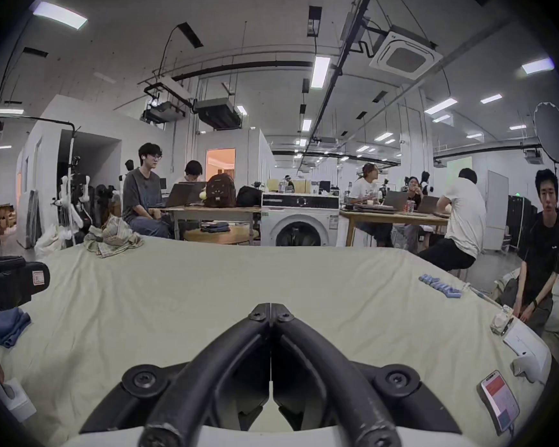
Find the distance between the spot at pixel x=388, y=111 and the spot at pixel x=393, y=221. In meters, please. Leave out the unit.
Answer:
6.82
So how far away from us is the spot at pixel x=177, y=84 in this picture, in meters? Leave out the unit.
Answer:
2.90
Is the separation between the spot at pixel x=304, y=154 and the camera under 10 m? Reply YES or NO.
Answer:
YES
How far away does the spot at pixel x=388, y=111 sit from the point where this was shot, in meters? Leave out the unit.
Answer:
5.39
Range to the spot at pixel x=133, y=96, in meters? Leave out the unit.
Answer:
3.41
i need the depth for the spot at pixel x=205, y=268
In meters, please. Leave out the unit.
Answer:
0.64
